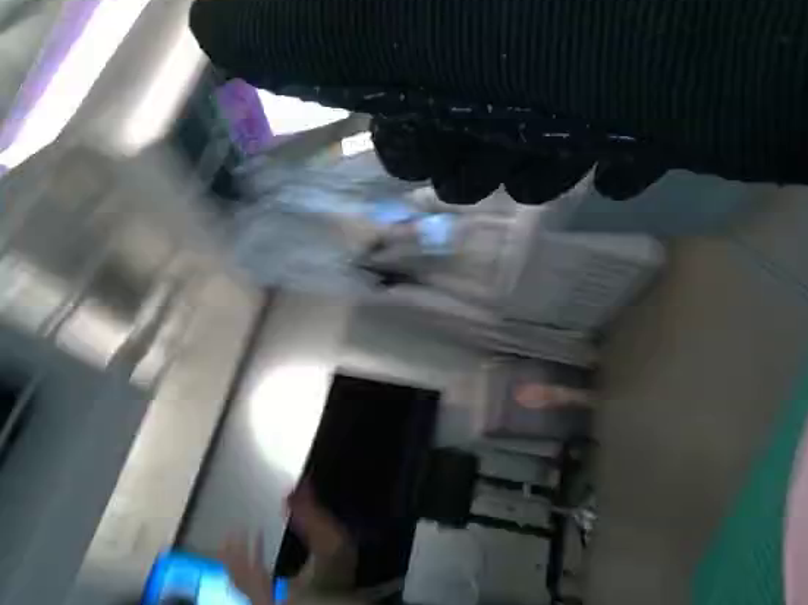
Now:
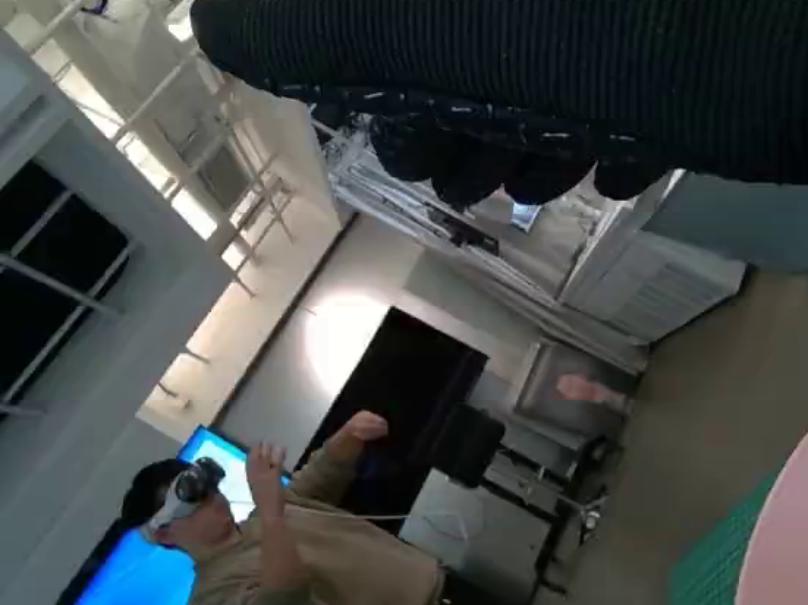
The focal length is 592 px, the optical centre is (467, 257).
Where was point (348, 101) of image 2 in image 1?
on the gripper
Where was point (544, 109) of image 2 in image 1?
on the gripper
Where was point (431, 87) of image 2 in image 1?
on the gripper
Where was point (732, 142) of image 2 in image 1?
on the gripper
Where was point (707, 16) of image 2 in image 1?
on the gripper
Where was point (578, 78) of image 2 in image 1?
on the gripper
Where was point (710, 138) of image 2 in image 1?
on the gripper
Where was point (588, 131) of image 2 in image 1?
on the gripper
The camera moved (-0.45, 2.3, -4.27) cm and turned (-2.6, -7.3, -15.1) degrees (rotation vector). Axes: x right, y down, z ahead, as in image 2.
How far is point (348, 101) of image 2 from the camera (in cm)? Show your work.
In image 1: it moves with the camera, so can't triangulate
Depth ≈ 10.0 cm
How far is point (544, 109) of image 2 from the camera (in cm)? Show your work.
In image 1: it moves with the camera, so can't triangulate
Depth ≈ 8.6 cm
